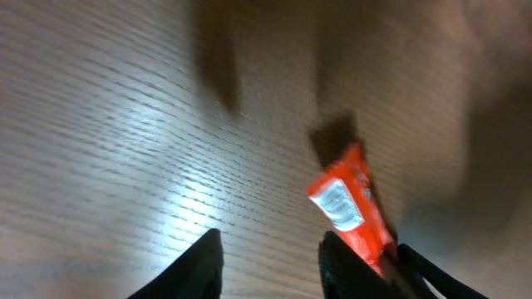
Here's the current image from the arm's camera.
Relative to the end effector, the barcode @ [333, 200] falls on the right.
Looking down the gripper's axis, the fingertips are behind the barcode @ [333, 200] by 0.033 m.
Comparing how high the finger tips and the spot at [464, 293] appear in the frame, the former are higher.
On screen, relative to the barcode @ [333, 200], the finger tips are lower.
